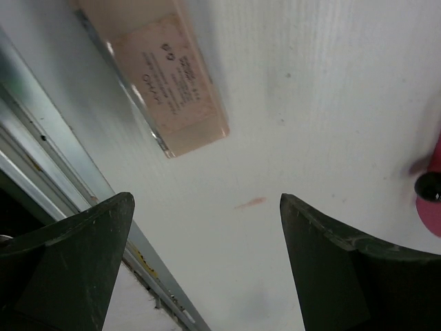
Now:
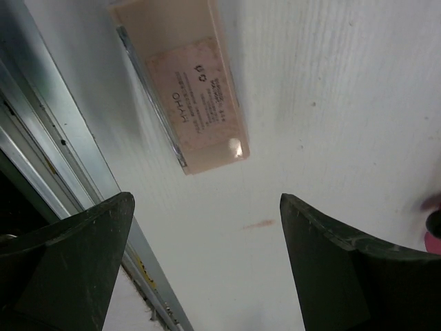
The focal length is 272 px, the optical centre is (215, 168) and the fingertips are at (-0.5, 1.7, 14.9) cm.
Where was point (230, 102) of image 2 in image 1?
[202, 79]
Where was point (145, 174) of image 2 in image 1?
[129, 161]
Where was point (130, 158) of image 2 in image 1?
[111, 147]
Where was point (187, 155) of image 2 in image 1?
[166, 138]
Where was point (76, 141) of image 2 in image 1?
[55, 135]
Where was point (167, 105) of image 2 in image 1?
[138, 89]
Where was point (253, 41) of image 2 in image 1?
[219, 14]
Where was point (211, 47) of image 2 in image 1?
[174, 23]
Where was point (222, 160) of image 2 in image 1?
[203, 140]
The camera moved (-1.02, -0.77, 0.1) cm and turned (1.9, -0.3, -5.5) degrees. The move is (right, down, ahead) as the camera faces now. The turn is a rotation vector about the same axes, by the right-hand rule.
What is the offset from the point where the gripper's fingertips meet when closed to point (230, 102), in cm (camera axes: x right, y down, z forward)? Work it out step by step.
Same point in image 1: (202, 79)
Lens distortion: small
Without the rotation = (202, 79) rotated by (-1.9, 0.3, 5.5) degrees = (212, 88)
Disparity in x = 212 - 230 = -18 px
Pixels from centre = 212 - 215 = -3 px
Depth = (focal length * move right - pixels from centre * move ahead) / disparity = (272 * (-1.02) - (-3) * 0.1) / (-18) = (-277.44 - (-0.3)) / (-18) = -277.14 / (-18) = 15.4 cm
Right of the camera = (x - centre x) * depth / focal length = (230 - 215) * 15.4 / 272 = 0.8 cm
Down from the camera = (y - centre y) * depth / focal length = (102 - 168) * 15.4 / 272 = -3.7 cm
Offset = (right, down, depth) - fingertips = (0.8, -3.7, 15.4) - (-0.5, 1.7, 14.9) = (1.3, -5.4, 0.5) cm
Between the fingers? no
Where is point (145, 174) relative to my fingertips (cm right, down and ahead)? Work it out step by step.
Same point in image 1: (129, 161)
Lens distortion: small
Without the rotation = (129, 161) rotated by (-1.9, 0.3, 5.5) degrees = (131, 162)
Disparity in x = 131 - 145 = -14 px
Pixels from centre = 131 - 215 = -84 px
Depth = (focal length * move right - pixels from centre * move ahead) / disparity = (272 * (-1.02) - (-84) * 0.1) / (-14) = (-277.44 - (-8.4)) / (-14) = -269.04 / (-14) = 19.2 cm
Right of the camera = (x - centre x) * depth / focal length = (145 - 215) * 19.2 / 272 = -4.9 cm
Down from the camera = (y - centre y) * depth / focal length = (174 - 168) * 19.2 / 272 = 0.4 cm
Offset = (right, down, depth) - fingertips = (-4.9, 0.4, 19.2) - (-0.5, 1.7, 14.9) = (-4.4, -1.3, 4.3) cm
Between the fingers? no
